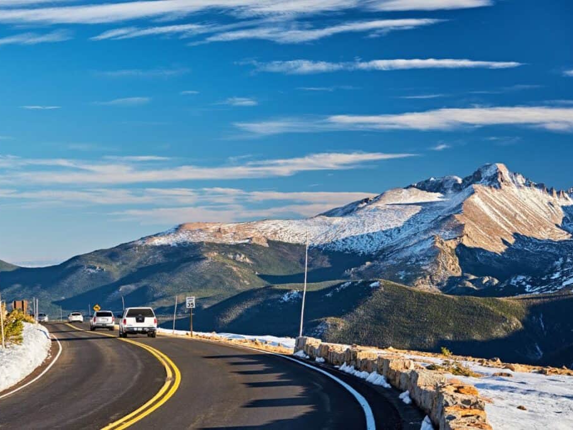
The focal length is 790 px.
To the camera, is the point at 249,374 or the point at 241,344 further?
the point at 241,344

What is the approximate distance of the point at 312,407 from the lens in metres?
17.9

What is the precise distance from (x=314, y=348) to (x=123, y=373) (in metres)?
9.50

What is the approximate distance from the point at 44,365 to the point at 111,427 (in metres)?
15.5

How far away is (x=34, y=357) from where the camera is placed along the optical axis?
30648 mm

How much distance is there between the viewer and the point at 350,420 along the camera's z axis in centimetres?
1600

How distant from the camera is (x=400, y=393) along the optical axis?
1977 centimetres

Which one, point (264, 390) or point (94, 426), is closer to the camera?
point (94, 426)

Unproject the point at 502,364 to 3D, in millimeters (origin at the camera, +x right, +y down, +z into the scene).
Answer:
(9180, 6374, 33818)

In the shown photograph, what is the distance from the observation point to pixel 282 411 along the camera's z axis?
17.4 meters

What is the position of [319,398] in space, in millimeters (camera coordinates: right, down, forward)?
(801, 4486, 19391)

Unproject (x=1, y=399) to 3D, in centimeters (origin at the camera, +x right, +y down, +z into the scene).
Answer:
(-718, 465, 1982)

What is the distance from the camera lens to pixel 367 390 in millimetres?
20617

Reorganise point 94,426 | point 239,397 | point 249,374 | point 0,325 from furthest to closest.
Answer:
point 0,325 > point 249,374 > point 239,397 > point 94,426

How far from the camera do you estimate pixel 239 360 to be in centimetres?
3113

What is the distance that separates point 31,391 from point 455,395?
12.2 m

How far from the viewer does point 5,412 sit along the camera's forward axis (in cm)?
1755

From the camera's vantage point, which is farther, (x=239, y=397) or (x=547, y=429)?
(x=239, y=397)

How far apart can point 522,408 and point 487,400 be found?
2.57 ft

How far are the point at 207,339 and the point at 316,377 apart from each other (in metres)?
28.1

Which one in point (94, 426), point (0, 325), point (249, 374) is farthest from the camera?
point (0, 325)

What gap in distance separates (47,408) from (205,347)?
20.8 meters

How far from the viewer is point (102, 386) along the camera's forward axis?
2246cm
